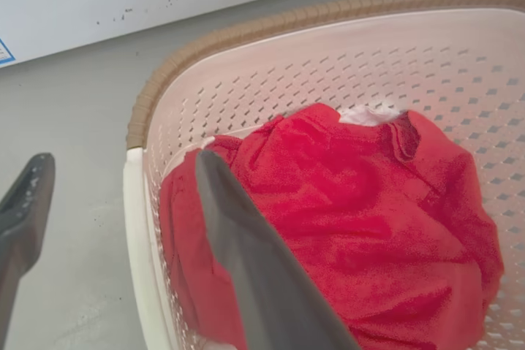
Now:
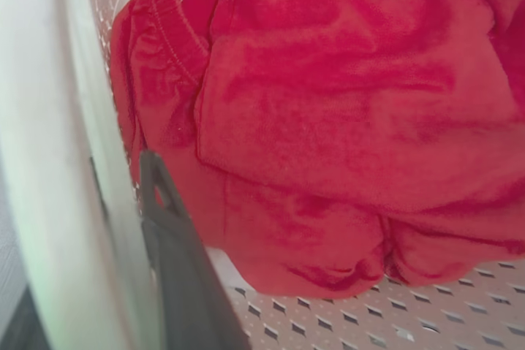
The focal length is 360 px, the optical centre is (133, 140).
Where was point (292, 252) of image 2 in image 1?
out of view
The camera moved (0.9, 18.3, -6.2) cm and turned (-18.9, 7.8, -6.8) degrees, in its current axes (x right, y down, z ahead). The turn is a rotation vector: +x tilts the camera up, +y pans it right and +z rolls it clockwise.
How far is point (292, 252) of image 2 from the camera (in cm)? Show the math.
Same point in image 1: out of view, so can't triangulate
Depth by eye ≈ 21.2 cm
